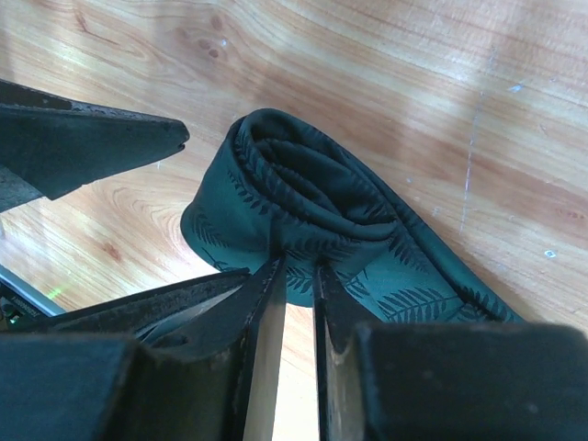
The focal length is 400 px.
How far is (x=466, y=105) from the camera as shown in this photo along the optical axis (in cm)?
11.9

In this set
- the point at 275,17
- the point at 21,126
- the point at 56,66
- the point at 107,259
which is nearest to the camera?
the point at 21,126

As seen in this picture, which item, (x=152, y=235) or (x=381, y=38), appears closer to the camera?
(x=381, y=38)

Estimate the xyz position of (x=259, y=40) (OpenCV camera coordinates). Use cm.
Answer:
(-1.2, -6.6, 14.5)

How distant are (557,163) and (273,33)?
104 millimetres

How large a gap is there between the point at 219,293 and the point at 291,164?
0.047 metres

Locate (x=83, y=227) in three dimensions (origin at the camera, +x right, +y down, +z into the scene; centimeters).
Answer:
(-14.2, 0.5, 27.3)

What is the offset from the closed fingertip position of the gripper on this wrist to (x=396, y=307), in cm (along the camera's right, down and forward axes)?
(3.9, 1.7, 0.4)

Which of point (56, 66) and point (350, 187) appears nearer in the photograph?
point (350, 187)

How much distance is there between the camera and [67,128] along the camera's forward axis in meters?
0.123

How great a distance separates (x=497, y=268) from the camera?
13.9cm

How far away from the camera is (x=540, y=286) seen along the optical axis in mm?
134

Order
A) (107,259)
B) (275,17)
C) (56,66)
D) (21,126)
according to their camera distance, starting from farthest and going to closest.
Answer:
(107,259) → (56,66) → (275,17) → (21,126)

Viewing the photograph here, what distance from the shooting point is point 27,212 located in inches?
11.99

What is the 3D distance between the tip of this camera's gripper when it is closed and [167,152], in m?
0.067

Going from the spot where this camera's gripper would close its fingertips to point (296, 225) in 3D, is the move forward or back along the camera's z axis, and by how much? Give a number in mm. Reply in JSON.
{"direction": "back", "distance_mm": 22}

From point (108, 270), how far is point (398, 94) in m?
0.239

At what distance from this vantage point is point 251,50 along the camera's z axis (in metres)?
0.148

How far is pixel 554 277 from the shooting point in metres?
0.130

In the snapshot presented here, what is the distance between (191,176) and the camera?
197 millimetres

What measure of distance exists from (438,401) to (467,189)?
115 millimetres

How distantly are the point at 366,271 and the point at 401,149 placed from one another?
4.7cm

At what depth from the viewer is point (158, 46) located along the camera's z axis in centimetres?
16.9

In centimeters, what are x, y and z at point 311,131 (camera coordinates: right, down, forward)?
(0.7, -3.1, 14.0)

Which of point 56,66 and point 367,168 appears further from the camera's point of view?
point 56,66

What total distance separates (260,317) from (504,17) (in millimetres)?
103

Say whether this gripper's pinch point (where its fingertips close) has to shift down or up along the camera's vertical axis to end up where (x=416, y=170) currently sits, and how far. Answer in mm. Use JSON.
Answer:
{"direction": "up", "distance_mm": 35}
